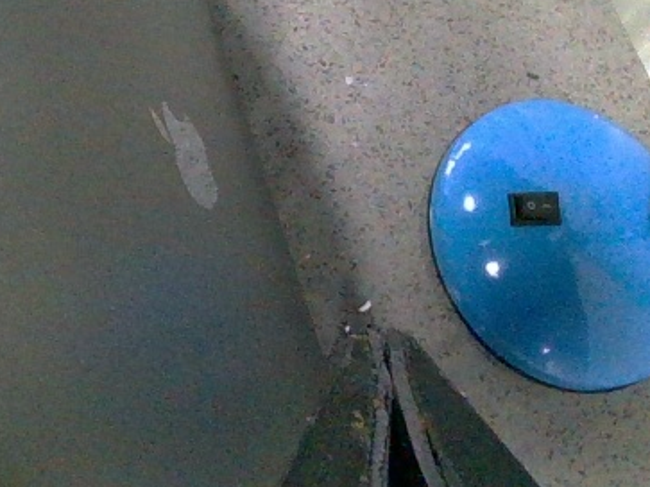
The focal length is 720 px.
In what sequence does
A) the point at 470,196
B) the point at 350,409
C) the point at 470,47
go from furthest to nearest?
1. the point at 470,47
2. the point at 470,196
3. the point at 350,409

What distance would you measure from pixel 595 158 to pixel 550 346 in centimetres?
9.2

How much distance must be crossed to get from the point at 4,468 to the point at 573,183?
0.940ft

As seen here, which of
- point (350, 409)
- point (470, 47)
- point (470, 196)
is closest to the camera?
point (350, 409)

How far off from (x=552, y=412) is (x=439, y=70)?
0.556 ft

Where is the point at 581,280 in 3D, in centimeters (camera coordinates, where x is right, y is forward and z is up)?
(11.0, 31.2, -1.5)

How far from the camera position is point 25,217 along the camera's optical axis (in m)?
0.106

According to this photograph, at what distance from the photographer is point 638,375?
32.1 cm

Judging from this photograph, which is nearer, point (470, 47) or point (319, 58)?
point (319, 58)

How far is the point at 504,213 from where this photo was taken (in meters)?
0.310

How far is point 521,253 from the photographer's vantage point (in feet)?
1.008

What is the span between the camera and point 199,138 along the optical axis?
0.729 ft

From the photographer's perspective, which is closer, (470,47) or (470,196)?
(470,196)

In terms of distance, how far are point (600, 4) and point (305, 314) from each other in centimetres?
26.4

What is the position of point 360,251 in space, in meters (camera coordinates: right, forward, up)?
(0.015, 0.311, -0.003)

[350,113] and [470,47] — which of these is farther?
[470,47]

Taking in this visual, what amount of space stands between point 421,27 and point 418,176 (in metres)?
0.085

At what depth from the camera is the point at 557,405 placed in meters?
0.316

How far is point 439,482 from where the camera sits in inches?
2.94

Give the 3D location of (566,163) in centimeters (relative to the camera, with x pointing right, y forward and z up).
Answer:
(11.1, 32.8, 3.7)

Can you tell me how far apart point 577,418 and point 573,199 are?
95 millimetres

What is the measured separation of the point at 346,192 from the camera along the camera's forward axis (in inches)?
12.52

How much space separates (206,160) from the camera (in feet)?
0.730
